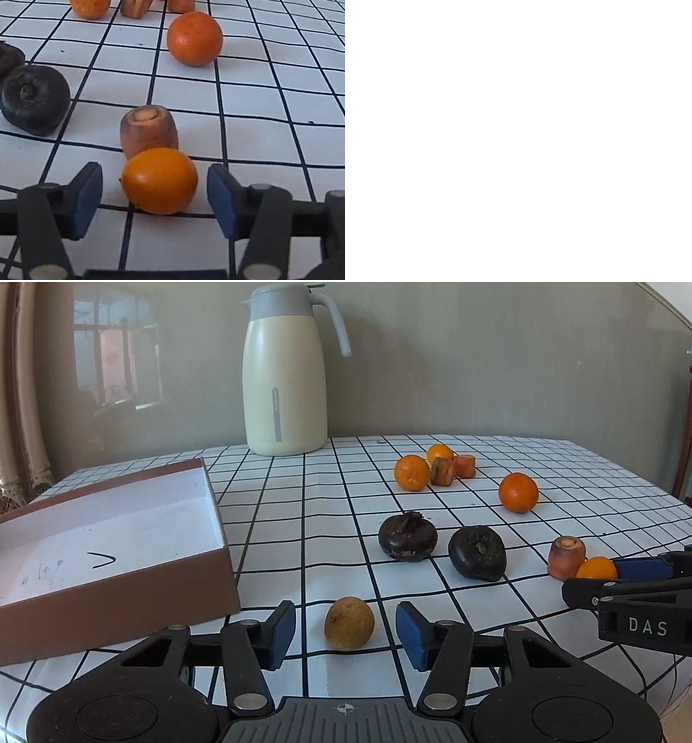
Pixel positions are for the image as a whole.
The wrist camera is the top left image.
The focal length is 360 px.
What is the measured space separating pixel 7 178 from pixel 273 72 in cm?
21.6

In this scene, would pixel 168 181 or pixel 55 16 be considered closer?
pixel 168 181

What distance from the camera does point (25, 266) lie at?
0.061 meters

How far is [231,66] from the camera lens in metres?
0.286

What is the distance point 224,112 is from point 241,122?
14 millimetres

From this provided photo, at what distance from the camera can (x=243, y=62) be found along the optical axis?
29.3cm

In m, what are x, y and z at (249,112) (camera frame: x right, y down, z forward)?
(0.052, -0.018, 0.242)

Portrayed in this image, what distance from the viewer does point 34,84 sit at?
0.200 meters

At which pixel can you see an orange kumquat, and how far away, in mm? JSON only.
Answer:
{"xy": [159, 181], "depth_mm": 139}

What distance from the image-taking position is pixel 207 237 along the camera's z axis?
0.543 ft

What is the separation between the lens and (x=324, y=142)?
224mm

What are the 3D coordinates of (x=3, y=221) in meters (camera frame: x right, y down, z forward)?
(-0.043, 0.022, 0.086)

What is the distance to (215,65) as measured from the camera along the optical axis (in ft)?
0.936

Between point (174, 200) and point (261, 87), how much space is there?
152mm

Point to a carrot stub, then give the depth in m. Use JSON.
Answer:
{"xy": [148, 132], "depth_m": 0.178}

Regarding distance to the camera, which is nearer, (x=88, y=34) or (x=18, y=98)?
(x=18, y=98)

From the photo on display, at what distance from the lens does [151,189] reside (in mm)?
140

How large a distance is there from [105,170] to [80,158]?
0.64 inches

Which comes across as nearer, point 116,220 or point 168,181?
point 168,181
